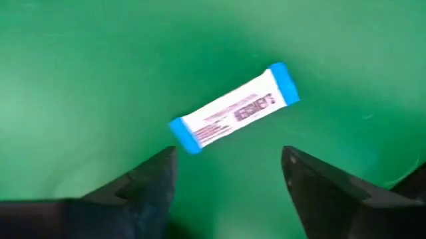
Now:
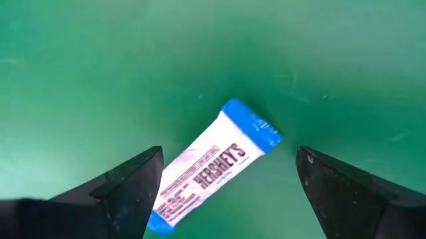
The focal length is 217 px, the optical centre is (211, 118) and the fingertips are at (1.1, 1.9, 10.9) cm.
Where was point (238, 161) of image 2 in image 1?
[268, 107]
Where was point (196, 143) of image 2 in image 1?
[241, 88]
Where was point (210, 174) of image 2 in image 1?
[245, 112]
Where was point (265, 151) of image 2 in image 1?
[287, 104]
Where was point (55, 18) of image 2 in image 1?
out of view
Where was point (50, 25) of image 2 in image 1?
out of view
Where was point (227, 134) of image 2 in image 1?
[267, 86]
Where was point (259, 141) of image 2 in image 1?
[286, 97]
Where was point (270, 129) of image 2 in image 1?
[294, 90]
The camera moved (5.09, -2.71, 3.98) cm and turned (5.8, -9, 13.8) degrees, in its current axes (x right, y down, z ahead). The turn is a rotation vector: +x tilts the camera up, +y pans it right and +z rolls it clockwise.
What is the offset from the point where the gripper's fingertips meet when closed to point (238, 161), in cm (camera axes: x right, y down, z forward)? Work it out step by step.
Same point in image 1: (268, 107)
Lens distortion: small
Corrected for the turn = (268, 107) rotated by (-5.8, 9, -13.8) degrees = (304, 111)
Shift in x = 304 − 238 = 66 px
Pixels from centre = 304 − 211 = 93 px
Depth = (focal length × move right − pixels from centre × move ahead) ÷ shift = (217 × 5.09 − 93 × 3.98) ÷ 66 = (1104.53 − 370.14) ÷ 66 = 734.39 ÷ 66 = 11.1 cm
Right of the camera = (x − centre x) × depth ÷ focal length = (238 − 211) × 11.1 ÷ 217 = 1.4 cm
Down from the camera = (y − centre y) × depth ÷ focal length = (161 − 118) × 11.1 ÷ 217 = 2.2 cm
From the fingertips = (right, down, depth) − fingertips = (1.4, 2.2, 11.1) − (1.1, 1.9, 10.9) = (0.3, 0.3, 0.2) cm
Is that point where the fingertips would close? yes
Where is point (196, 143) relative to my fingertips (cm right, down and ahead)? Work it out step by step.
Same point in image 1: (241, 88)
Lens distortion: small
Corrected for the turn = (241, 88) rotated by (-5.8, 9, -13.8) degrees = (270, 99)
Shift in x = 270 − 196 = 74 px
Pixels from centre = 270 − 211 = 59 px
Depth = (focal length × move right − pixels from centre × move ahead) ÷ shift = (217 × 5.09 − 59 × 3.98) ÷ 74 = (1104.53 − 234.82) ÷ 74 = 869.71 ÷ 74 = 11.8 cm
Right of the camera = (x − centre x) × depth ÷ focal length = (196 − 211) × 11.8 ÷ 217 = -0.8 cm
Down from the camera = (y − centre y) × depth ÷ focal length = (143 − 118) × 11.8 ÷ 217 = 1.4 cm
From the fingertips = (right, down, depth) − fingertips = (-0.8, 1.4, 11.8) − (1.1, 1.9, 10.9) = (-1.9, -0.5, 0.9) cm
Is that point where the fingertips would close? maybe
